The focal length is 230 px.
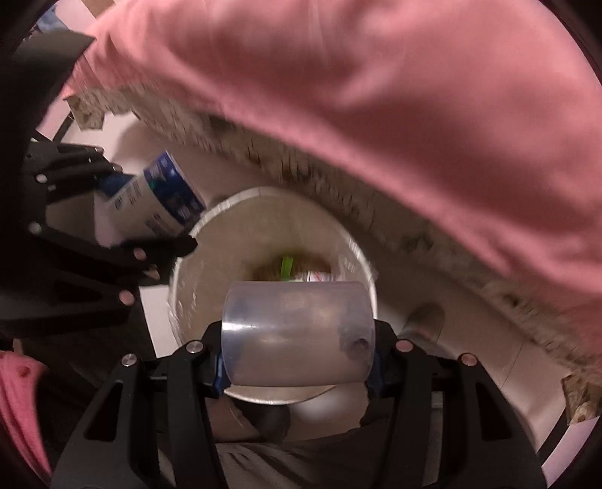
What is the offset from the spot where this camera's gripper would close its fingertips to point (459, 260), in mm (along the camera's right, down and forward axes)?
(148, -24, 47)

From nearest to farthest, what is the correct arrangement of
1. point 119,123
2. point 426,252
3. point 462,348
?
point 426,252 < point 462,348 < point 119,123

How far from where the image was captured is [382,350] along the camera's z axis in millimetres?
80

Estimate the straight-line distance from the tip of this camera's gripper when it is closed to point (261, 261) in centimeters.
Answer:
34.9

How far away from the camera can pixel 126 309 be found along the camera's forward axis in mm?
78

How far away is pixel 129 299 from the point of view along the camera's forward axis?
0.260 ft

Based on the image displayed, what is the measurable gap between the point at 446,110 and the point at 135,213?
0.172 m

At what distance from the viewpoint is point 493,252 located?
0.368ft

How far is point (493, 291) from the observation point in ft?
0.672

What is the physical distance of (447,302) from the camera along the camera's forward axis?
1.472ft

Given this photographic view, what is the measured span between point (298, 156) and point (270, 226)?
0.142m

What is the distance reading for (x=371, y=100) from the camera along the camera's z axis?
3.92 inches

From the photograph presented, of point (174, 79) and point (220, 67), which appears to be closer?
point (220, 67)

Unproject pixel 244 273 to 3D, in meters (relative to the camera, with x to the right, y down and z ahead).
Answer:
(-0.105, 0.051, 0.441)

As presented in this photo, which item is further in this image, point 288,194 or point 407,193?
point 288,194

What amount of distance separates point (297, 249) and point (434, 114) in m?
0.402

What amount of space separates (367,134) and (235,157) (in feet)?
0.711

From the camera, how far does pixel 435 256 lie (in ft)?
0.663

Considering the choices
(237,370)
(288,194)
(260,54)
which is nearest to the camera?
(237,370)

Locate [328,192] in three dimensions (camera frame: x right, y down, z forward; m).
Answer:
(0.035, -0.063, 0.261)

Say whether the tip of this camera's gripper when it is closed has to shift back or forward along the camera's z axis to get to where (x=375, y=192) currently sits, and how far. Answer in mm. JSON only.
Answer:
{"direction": "forward", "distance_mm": 77}

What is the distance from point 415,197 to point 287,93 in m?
0.107

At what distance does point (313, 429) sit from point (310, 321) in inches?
22.22

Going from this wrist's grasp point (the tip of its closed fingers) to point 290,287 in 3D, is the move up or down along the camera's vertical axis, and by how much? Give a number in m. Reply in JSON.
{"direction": "up", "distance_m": 0.019}

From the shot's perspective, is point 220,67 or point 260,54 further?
point 220,67

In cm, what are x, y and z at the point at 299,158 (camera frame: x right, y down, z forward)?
(0.1, -9.7, 24.0)

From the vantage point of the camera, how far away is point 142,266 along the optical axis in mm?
98
